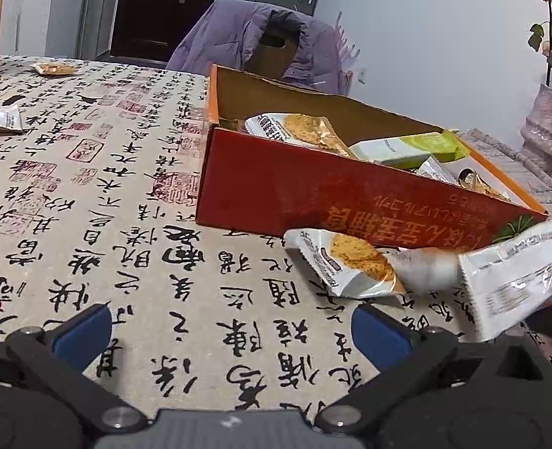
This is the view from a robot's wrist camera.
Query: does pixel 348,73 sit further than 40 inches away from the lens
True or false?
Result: True
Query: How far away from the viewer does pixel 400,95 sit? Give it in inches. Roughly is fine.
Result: ~63 inches
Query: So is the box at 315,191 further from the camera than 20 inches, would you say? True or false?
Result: False
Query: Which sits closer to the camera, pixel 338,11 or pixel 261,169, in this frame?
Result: Pixel 261,169
